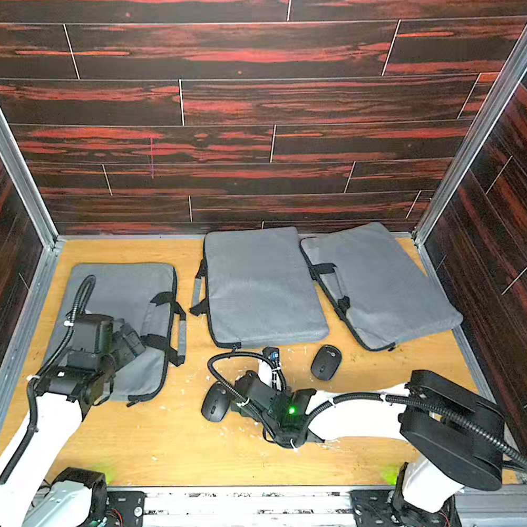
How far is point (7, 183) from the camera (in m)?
1.027
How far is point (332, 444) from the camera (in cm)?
83.4
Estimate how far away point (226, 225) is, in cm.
123.5
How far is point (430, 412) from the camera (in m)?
0.507
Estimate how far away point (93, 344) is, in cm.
61.7
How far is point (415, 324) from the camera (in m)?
0.969
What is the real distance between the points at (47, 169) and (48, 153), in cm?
6.2
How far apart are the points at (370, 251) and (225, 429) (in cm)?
67.4
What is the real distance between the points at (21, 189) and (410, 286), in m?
1.116
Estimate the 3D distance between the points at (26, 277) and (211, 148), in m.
0.649
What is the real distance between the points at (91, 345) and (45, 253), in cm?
73.4
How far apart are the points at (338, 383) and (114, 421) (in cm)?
52.5
